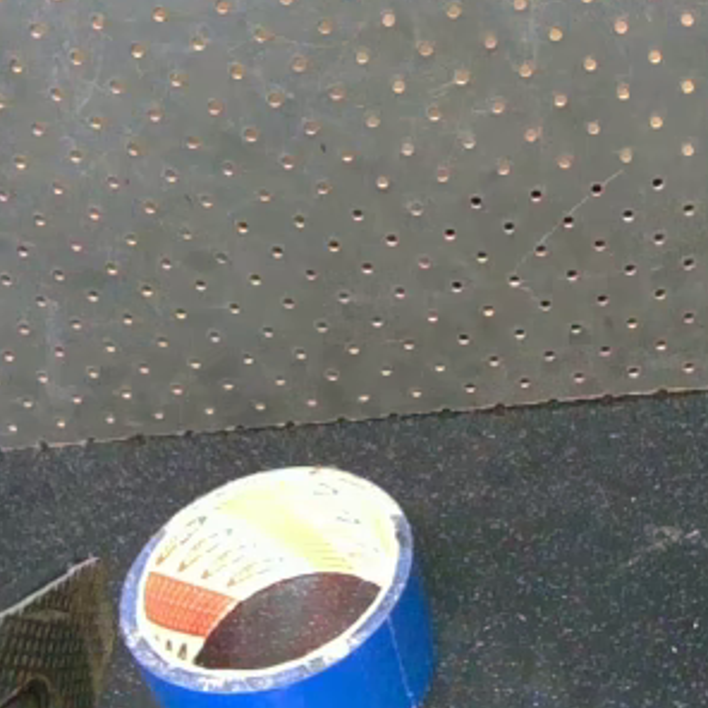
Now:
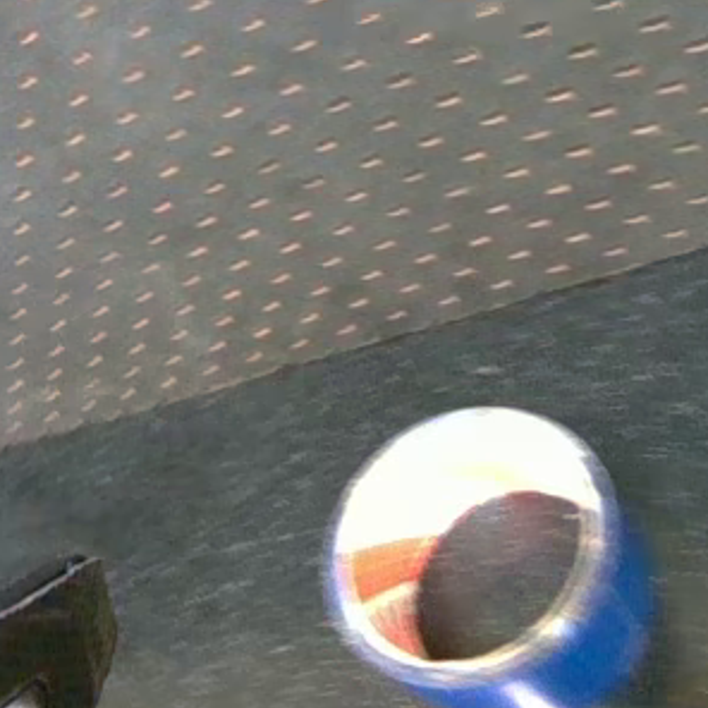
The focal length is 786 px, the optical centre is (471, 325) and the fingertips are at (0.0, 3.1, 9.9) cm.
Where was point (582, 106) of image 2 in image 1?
[468, 248]
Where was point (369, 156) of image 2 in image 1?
[279, 247]
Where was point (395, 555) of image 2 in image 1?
[194, 602]
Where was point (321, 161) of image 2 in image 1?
[236, 241]
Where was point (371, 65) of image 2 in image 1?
[301, 171]
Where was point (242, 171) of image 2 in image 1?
[163, 231]
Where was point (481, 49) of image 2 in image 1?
[397, 179]
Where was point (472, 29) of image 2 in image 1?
[391, 162]
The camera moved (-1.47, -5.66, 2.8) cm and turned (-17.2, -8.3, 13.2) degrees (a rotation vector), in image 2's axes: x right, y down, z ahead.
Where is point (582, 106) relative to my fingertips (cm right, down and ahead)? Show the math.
Match in image 1: (468, 248)
Lens distortion: small
Corrected for the turn = (468, 248) rotated by (17.2, 8.3, -13.2) degrees = (539, -16)
Parallax in y = -16 - 106 = -122 px
Pixels from centre = -16 - 325 = -341 px
Depth = (focal length × move down - pixels from centre × move ahead) / parallax = (786 × (-5.66) - (-341) × 2.8) / (-122) = (-4448.76 - (-954.8)) / (-122) = -3493.96 / (-122) = 28.6 cm
Right of the camera = (x - centre x) × depth / focal length = (582 - 471) × 28.6 / 786 = 4.0 cm
Down from the camera = (y - centre y) × depth / focal length = (106 - 325) × 28.6 / 786 = -8.0 cm
From the fingertips = (right, down, depth) - fingertips = (4.0, -8.0, 28.6) - (0.0, 3.1, 9.9) = (4.0, -11.1, 18.7) cm
If I closed now, would that point be between the fingertips? no
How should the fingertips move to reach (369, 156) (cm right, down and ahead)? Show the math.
Match in image 1: (279, 247)
Lens distortion: small
Corrected for the turn = (279, 247) rotated by (17.2, 8.3, -13.2) degrees = (346, 38)
Parallax in y = 38 - 156 = -118 px
Pixels from centre = 38 - 325 = -287 px
Depth = (focal length × move down - pixels from centre × move ahead) / parallax = (786 × (-5.66) - (-287) × 2.8) / (-118) = (-4448.76 - (-803.6)) / (-118) = -3645.16 / (-118) = 30.9 cm
Right of the camera = (x - centre x) × depth / focal length = (369 - 471) × 30.9 / 786 = -4.0 cm
Down from the camera = (y - centre y) × depth / focal length = (156 - 325) × 30.9 / 786 = -6.6 cm
From the fingertips = (right, down, depth) - fingertips = (-4.0, -6.6, 30.9) - (0.0, 3.1, 9.9) = (-4.0, -9.7, 21.0) cm
If I closed now, would that point be between the fingertips? no
